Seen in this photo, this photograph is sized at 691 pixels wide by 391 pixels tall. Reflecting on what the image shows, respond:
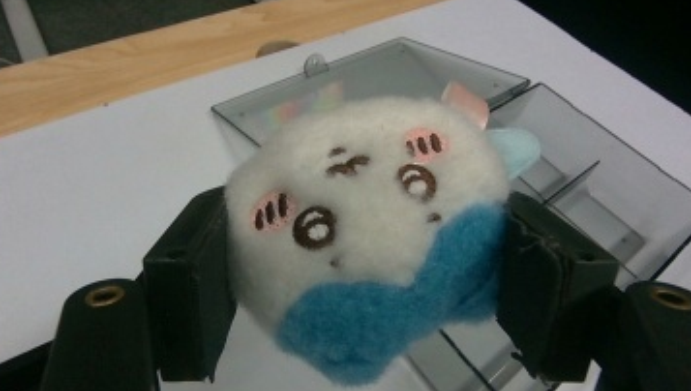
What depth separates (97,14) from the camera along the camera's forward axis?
1.374 metres

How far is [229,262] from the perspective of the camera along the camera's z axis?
0.085 metres

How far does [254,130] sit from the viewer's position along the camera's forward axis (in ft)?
0.925

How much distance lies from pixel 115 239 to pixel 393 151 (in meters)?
0.203

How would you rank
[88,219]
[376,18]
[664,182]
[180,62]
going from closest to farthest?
[88,219] → [664,182] → [180,62] → [376,18]

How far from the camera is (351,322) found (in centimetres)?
7.1

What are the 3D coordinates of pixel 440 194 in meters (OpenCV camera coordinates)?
(0.016, 0.000, 0.072)

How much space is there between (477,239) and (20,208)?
253 mm

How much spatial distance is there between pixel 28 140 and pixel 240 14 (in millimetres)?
225

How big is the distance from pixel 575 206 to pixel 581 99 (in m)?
0.124

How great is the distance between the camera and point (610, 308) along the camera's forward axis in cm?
6.8

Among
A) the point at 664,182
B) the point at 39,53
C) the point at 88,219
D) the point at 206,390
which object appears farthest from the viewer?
the point at 39,53

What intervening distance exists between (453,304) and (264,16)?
1.279 ft

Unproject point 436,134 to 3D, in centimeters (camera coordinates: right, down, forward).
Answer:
(1.6, -1.1, 7.5)

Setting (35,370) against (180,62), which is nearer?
(35,370)

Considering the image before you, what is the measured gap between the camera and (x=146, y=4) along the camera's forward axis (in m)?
1.444

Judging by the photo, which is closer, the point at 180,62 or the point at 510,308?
the point at 510,308

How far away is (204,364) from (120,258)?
0.561 ft

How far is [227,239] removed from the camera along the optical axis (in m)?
0.085

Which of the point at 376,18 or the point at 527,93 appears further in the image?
the point at 376,18

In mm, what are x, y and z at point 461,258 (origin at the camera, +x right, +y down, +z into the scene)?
(20, 11, 74)

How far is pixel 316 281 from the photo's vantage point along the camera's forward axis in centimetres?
7.2

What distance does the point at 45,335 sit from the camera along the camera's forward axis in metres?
0.187
